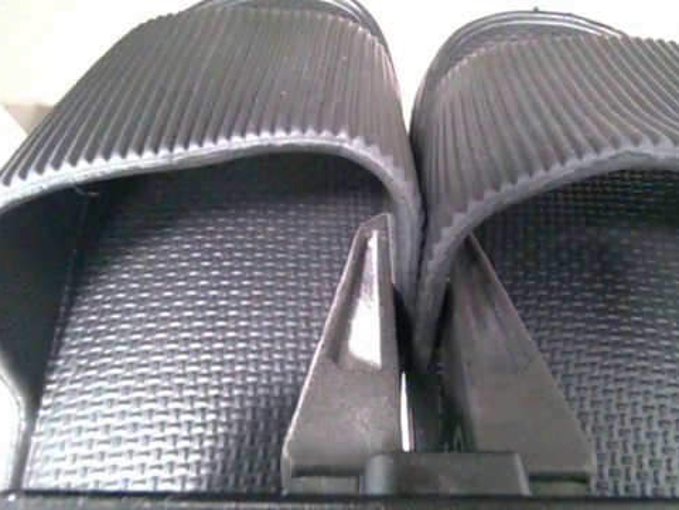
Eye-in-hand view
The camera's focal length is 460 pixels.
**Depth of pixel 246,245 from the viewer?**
13.0 centimetres.

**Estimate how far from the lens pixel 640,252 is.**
12.0 centimetres.

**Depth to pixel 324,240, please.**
12.6 centimetres.

